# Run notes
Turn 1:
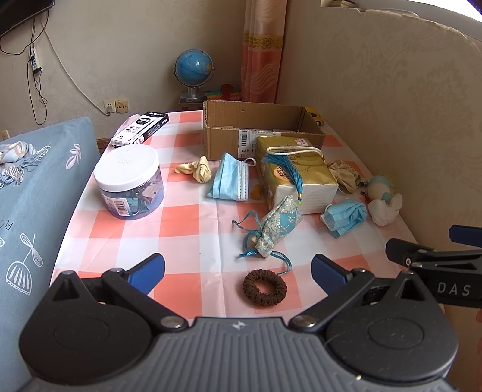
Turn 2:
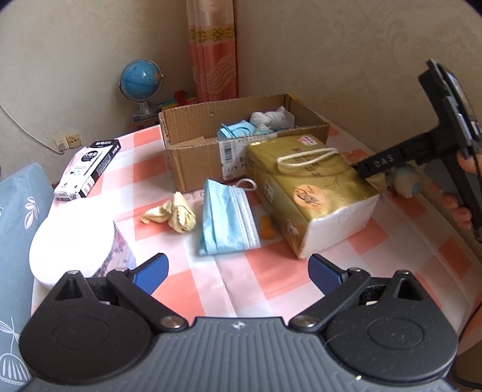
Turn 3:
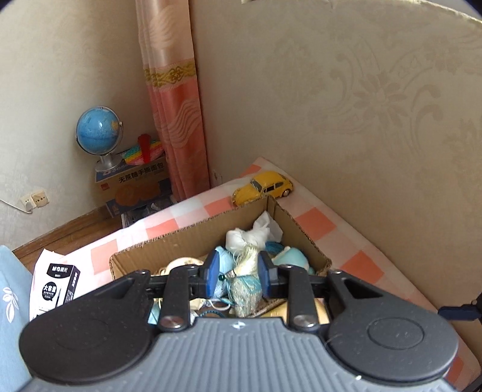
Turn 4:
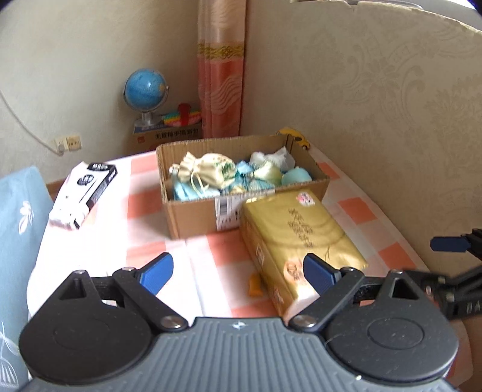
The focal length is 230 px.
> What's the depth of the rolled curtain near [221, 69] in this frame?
72.2cm
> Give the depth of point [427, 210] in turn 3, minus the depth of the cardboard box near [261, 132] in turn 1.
-15.8cm
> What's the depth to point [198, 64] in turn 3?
62.8cm
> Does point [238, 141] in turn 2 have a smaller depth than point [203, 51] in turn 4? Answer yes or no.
yes
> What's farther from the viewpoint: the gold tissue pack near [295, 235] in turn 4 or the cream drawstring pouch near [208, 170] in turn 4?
the cream drawstring pouch
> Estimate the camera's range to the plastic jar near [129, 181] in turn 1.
26.4cm
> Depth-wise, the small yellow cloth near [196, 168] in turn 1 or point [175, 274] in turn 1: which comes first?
point [175, 274] in turn 1
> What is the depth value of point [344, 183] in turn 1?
35.1cm
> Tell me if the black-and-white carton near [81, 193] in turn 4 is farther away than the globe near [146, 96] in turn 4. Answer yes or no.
no
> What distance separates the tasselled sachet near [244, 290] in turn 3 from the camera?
24.5cm
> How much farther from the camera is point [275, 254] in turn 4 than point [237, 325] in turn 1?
14.8cm
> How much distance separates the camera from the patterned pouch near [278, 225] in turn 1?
26.2cm
